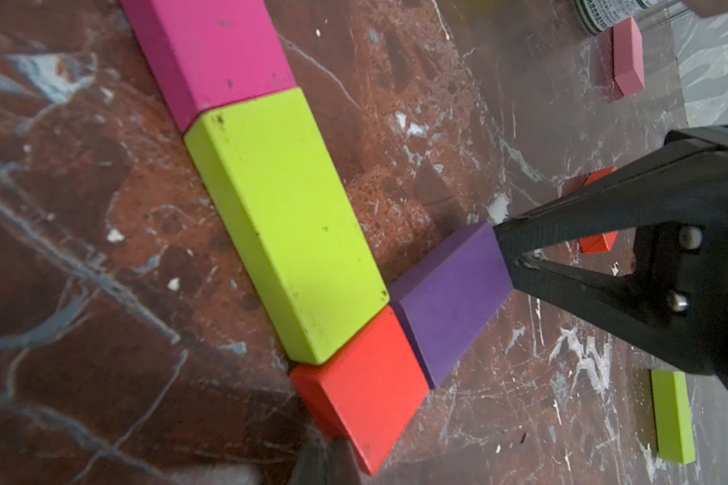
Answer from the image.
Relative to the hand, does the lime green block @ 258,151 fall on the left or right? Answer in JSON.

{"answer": "left"}

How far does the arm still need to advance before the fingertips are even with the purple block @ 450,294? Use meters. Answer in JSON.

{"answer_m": 0.04}

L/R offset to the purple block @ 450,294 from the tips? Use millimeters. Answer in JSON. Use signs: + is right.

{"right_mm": 41}

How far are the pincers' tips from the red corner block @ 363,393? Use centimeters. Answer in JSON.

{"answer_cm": 2}

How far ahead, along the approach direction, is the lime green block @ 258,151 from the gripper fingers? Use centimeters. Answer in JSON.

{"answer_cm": 2}

